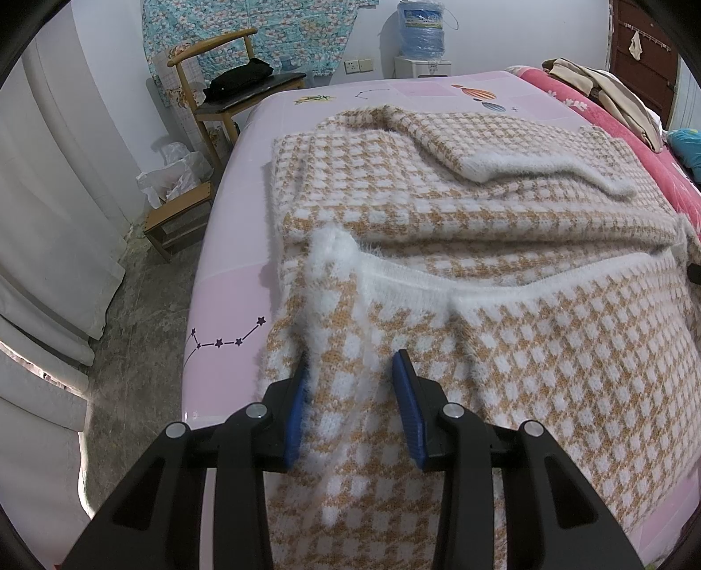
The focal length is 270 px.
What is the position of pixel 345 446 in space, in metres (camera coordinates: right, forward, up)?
(-0.002, 0.089, -0.060)

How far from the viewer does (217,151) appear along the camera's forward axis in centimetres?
117.1

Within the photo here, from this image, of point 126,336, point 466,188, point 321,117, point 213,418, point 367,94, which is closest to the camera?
point 213,418

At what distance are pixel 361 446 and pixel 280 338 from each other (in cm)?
5.7

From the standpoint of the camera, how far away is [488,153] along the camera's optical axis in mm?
151

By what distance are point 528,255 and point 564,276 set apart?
24 millimetres

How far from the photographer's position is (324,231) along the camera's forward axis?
11.5cm

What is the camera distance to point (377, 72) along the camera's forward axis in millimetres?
1305

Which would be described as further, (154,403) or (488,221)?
(154,403)

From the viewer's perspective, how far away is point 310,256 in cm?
11.0

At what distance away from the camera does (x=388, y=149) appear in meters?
0.179

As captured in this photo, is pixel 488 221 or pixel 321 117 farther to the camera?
pixel 321 117

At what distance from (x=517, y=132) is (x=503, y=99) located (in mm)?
289

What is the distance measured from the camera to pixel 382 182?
159 millimetres

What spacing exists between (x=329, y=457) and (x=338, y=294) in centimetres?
6.0

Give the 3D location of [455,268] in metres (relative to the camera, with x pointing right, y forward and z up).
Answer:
(0.053, 0.132, 0.009)

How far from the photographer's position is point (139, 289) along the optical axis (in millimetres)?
853

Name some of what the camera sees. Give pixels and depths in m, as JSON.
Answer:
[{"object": "fuzzy tan-and-white checked sweater", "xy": [483, 209], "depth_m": 0.127}, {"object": "low stool", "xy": [173, 207], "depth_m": 0.808}, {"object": "wooden chair", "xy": [250, 95], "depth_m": 0.757}, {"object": "pink sheet", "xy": [235, 280], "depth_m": 0.172}]
